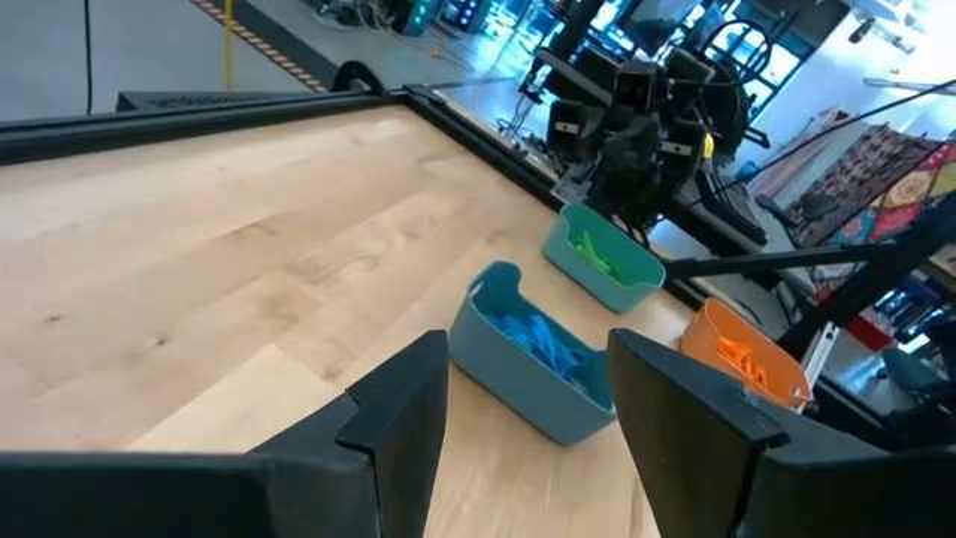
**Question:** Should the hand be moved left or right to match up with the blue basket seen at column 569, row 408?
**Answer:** To grasp the blue basket seen at column 569, row 408, the jaws have to slide right.

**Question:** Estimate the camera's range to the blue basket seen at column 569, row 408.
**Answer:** The z-distance from the camera to the blue basket seen at column 569, row 408 is 356 millimetres.

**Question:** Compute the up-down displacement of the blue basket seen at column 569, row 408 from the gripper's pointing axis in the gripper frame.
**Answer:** In the tool frame, the up-or-down offset from the tool line to the blue basket seen at column 569, row 408 is 159 millimetres down.

